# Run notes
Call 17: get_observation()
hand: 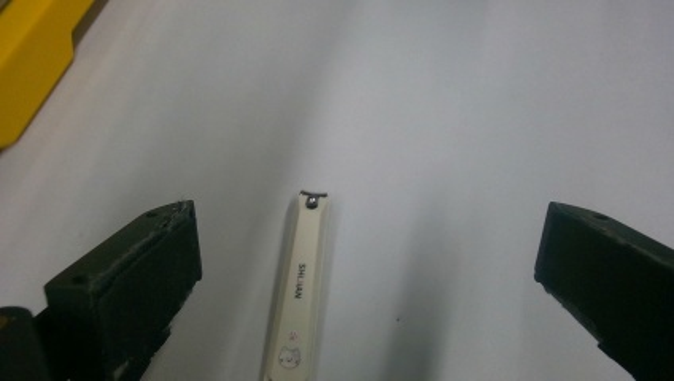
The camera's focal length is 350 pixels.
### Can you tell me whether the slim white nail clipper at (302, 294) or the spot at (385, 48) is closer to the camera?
slim white nail clipper at (302, 294)

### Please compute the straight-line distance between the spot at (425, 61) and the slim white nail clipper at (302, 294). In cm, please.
12.8

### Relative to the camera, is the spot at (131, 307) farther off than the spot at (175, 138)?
No

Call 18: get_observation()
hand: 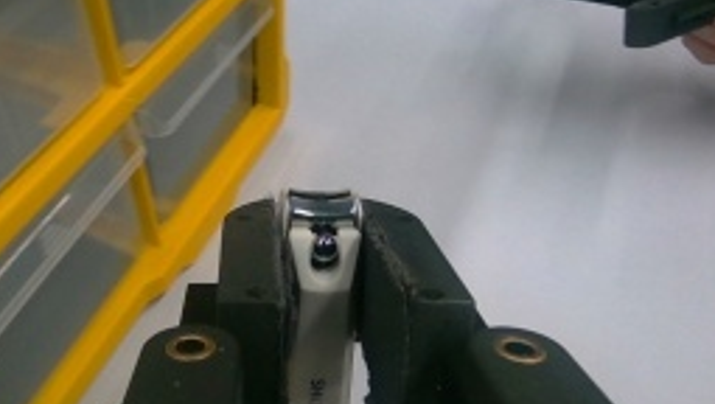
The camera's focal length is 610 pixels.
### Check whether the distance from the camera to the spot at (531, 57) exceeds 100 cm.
No

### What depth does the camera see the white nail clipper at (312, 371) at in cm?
9.8

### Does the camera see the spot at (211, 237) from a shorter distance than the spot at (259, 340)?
No

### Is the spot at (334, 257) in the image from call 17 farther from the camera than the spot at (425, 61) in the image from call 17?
No

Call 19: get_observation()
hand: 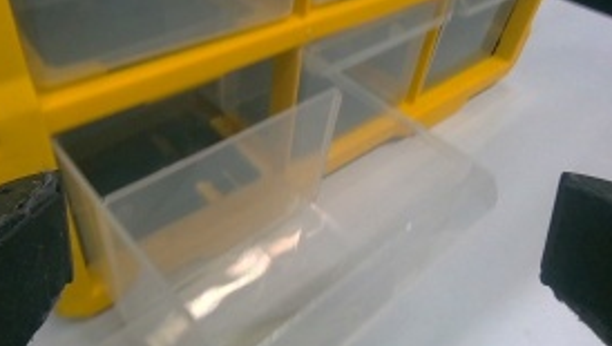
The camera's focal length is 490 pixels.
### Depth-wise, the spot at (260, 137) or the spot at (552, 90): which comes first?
spot at (260, 137)

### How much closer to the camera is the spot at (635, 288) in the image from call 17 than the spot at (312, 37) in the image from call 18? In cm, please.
40.1

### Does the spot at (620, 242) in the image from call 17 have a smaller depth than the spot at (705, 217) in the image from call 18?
Yes

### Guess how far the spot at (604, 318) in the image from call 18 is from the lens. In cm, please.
31.9

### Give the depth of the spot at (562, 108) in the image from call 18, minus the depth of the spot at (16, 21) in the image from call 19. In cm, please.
29.8

